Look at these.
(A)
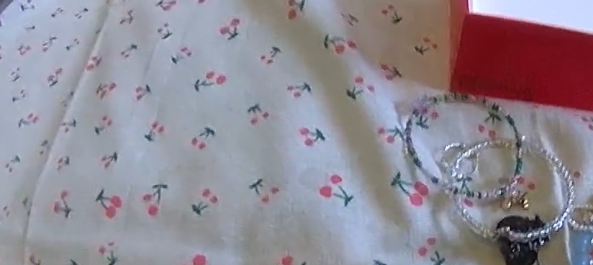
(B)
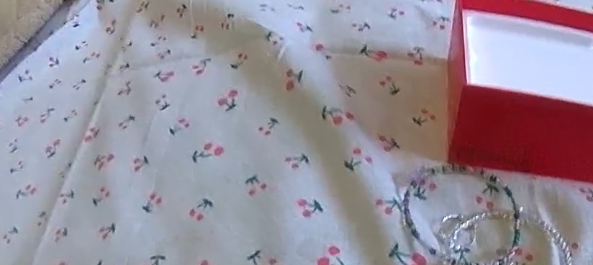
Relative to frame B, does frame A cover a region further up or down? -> down
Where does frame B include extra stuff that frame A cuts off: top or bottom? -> top
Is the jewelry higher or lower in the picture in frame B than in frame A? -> lower
